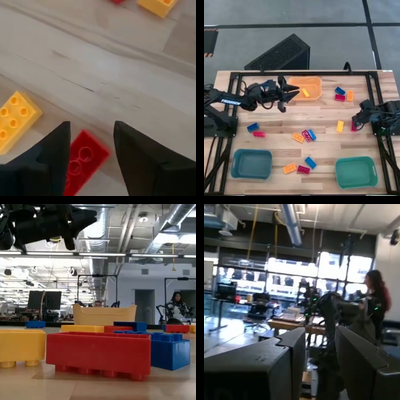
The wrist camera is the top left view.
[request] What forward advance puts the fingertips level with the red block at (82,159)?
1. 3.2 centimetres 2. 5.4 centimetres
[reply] 1
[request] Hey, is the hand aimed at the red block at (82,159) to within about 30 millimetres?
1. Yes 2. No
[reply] 2
